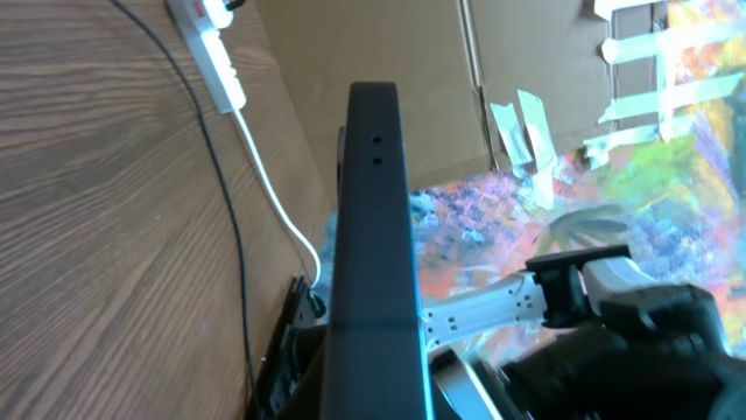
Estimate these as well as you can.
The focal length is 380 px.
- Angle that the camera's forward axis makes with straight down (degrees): 82
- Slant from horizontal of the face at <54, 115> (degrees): 0
